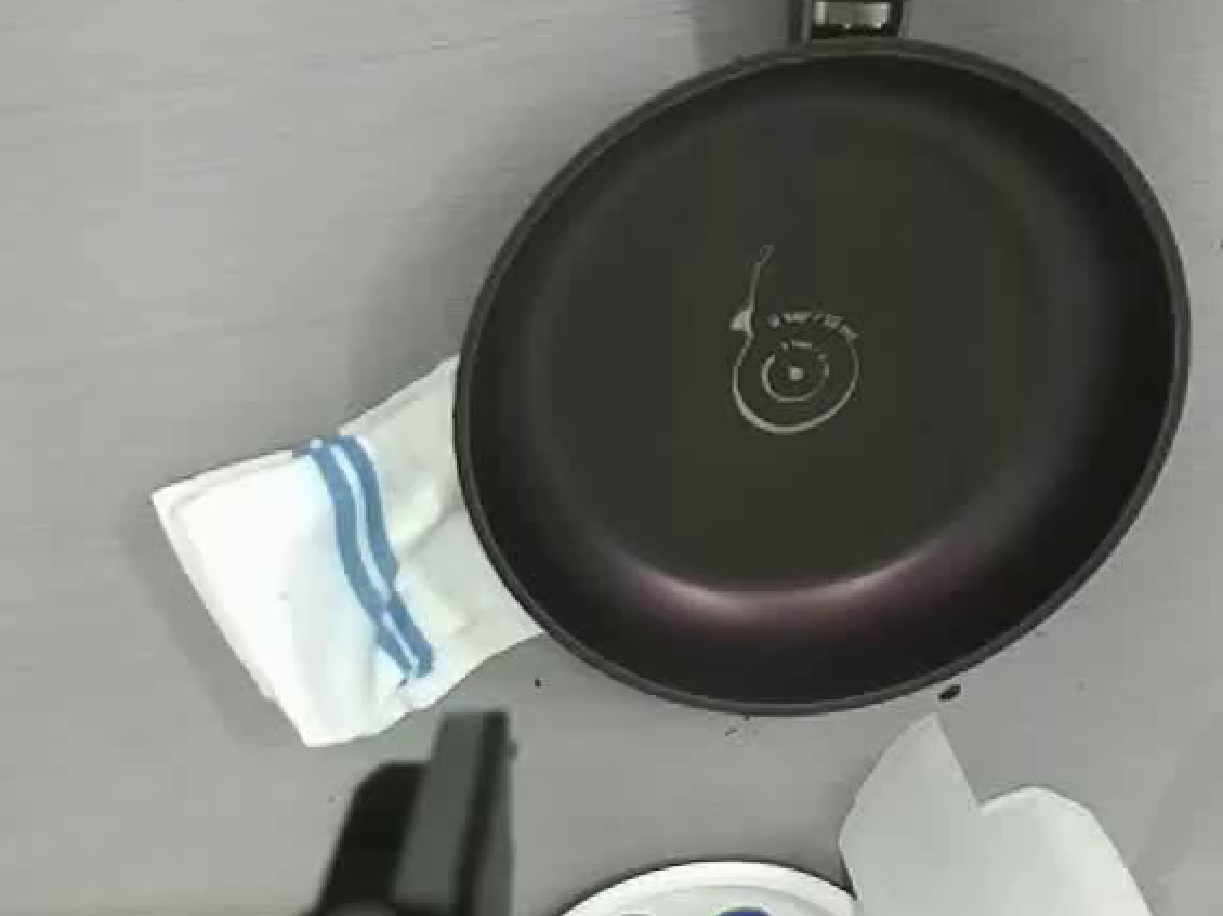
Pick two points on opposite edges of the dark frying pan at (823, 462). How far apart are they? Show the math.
Actual size ≈ 31.6 cm
Opposite edges: (583, 661), (1061, 93)
Size in the image = √((1061 − 583)² + (661 − 93)²) = 742 px
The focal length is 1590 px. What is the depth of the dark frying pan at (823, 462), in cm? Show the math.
Depth = focal length × actual size / size in the image = 1590 × 31.6 / 742 = 67.7 cm
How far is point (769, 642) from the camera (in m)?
0.777
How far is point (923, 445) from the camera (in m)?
0.740
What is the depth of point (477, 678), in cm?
81.0
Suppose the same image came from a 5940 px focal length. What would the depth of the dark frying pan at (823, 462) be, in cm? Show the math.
Depth = focal length × actual size / size in the image = 5940 × 31.6 / 742 = 253.0 cm
